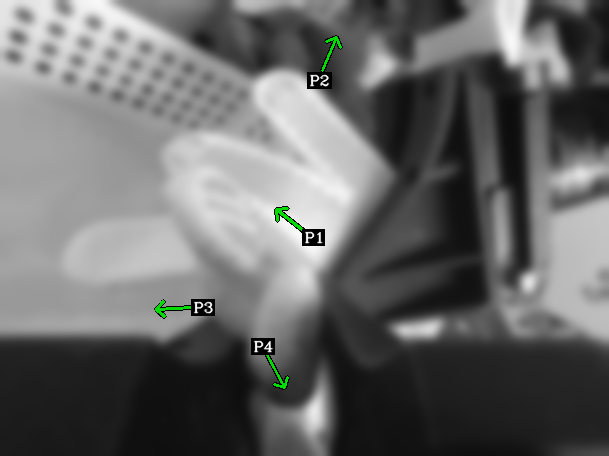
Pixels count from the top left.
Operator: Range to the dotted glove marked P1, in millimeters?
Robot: about 142 mm
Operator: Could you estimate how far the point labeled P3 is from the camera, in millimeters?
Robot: about 241 mm
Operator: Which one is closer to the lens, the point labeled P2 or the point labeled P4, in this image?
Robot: the point labeled P4
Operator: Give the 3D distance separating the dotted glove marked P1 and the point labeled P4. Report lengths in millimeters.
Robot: about 73 mm
